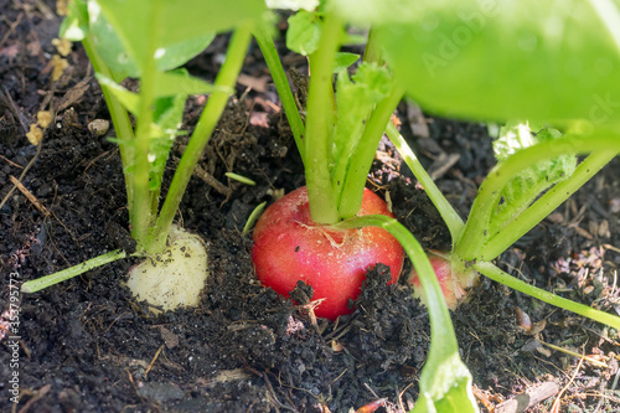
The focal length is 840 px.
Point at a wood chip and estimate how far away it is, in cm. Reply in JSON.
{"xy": [29, 196], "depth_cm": 17.9}
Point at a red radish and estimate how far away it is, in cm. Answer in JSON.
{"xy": [321, 252], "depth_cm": 17.5}
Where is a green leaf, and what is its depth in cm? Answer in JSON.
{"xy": [355, 113], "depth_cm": 15.5}
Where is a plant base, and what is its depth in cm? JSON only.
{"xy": [172, 273], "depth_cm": 17.6}
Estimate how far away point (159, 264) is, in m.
0.175
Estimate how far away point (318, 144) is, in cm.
16.0
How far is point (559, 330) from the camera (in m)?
0.190
